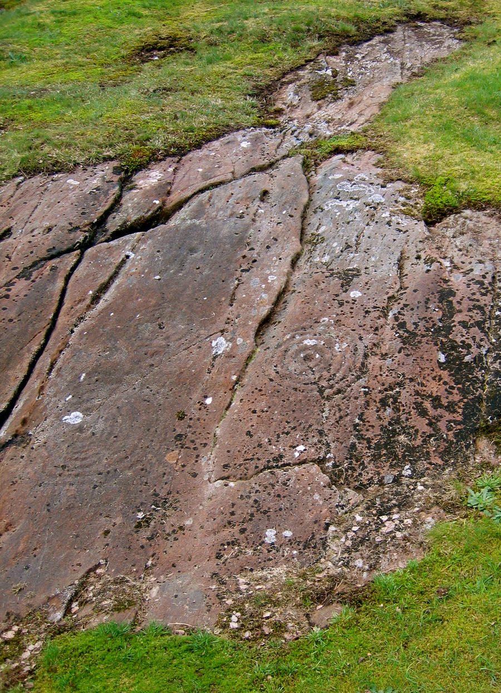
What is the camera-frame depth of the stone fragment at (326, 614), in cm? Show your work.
Edges: (311, 625), (342, 606)
Physical size across the view ≈ 28.7 cm
Size in the image = √((342 − 311)² + (625 − 606)²) = 36 px
Focal length ≈ 530 px
Distance from the camera = focal length × physical size / size in the image = 530 × 28.7 / 36 = 422.5 cm
